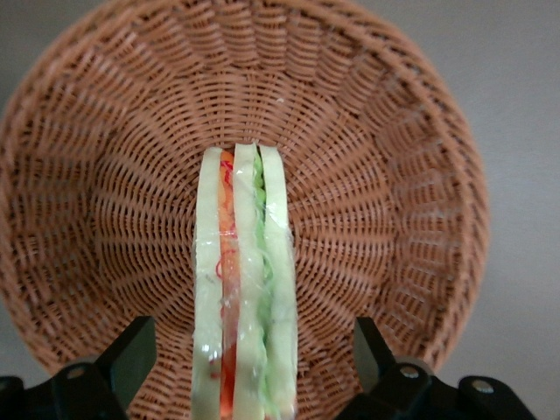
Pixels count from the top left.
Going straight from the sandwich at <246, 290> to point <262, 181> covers 61 mm.
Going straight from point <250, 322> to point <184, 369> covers 129 mm.
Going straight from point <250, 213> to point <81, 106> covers 128 mm.
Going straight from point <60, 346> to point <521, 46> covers 364 mm.
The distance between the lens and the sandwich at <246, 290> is 158 mm.
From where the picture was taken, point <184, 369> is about 248 mm away.
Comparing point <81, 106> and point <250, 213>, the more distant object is point <81, 106>.
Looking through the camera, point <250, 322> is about 154 mm away.
